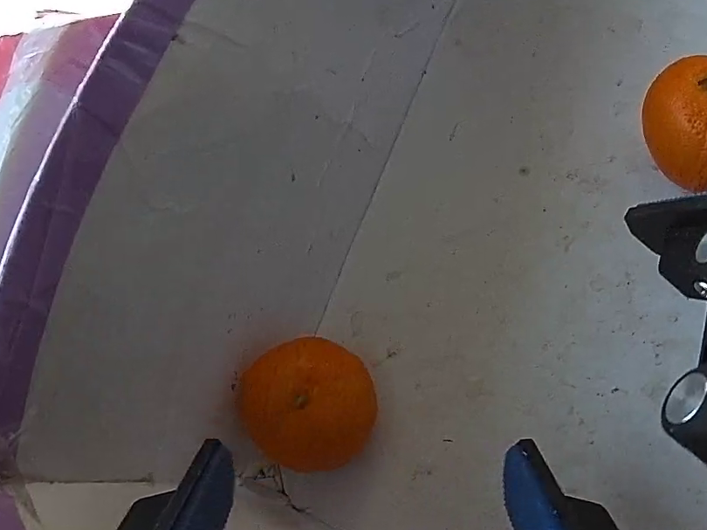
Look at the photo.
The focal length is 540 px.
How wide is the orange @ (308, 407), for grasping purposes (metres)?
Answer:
0.040 meters
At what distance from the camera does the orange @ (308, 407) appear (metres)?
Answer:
0.151 meters
